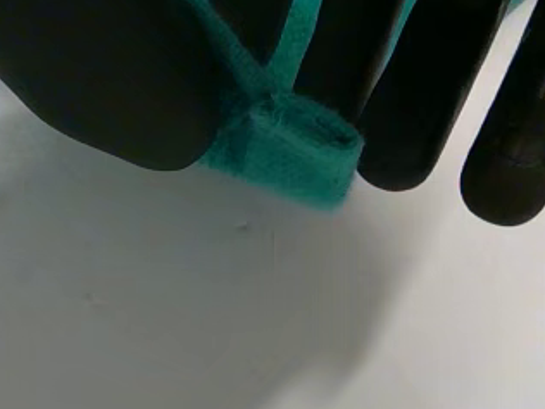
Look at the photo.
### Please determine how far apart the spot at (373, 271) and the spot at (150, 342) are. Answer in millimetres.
Around 70 mm

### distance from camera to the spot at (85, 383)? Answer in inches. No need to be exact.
Around 5 in

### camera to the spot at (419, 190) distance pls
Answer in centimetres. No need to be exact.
Around 22 cm

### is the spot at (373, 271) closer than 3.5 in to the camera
No

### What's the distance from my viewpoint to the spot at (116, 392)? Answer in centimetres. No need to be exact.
Around 13 cm

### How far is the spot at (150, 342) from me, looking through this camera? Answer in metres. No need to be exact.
Around 0.14 m

